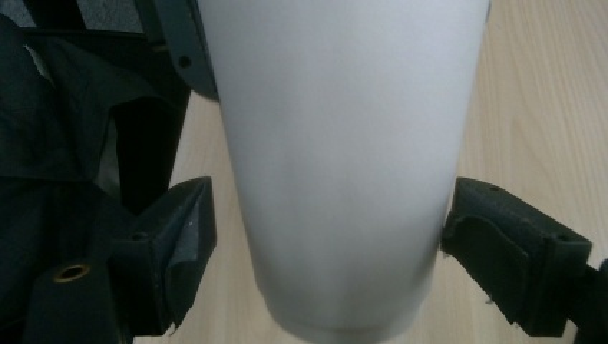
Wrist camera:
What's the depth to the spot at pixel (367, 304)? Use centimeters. 8.7 centimeters.
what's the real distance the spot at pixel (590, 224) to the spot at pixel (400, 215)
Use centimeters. 24.4 centimeters.
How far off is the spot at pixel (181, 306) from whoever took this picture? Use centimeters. 7.0 centimeters.
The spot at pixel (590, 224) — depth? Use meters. 0.228 meters.
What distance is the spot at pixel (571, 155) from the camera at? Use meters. 0.243 meters.
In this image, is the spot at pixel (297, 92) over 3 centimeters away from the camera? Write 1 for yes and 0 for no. 1
